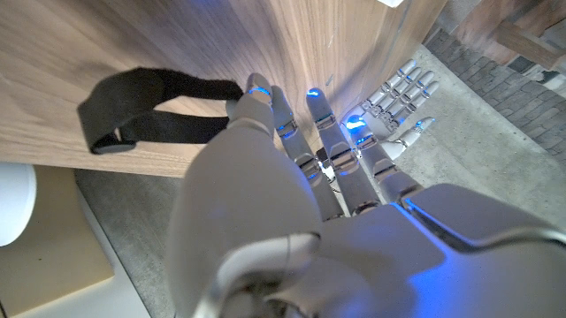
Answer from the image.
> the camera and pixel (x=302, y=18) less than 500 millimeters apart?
Yes.
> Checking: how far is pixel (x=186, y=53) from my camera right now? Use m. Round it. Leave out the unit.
0.15
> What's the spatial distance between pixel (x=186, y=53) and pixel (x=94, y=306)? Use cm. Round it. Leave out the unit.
115
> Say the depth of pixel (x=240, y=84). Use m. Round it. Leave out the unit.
0.21
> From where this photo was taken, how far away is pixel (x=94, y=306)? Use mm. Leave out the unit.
815
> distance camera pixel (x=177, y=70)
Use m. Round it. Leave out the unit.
0.15
